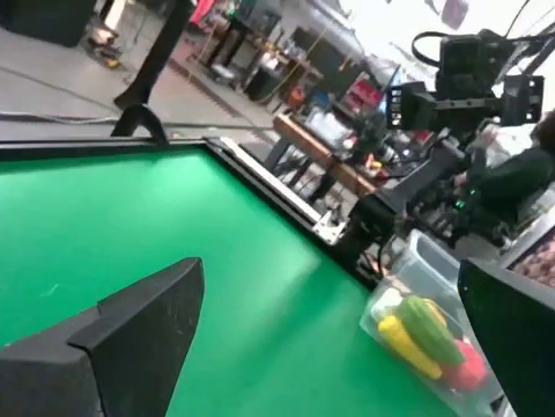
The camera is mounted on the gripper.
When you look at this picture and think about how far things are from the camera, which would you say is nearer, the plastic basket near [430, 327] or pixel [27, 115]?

The plastic basket near [430, 327]

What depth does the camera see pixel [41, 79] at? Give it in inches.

Around 102.1 inches

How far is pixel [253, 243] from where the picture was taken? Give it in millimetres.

Around 592 millimetres

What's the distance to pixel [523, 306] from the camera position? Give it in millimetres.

Around 77 millimetres

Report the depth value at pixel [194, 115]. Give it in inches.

Around 153.4 inches

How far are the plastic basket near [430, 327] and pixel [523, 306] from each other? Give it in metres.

Around 0.506 metres

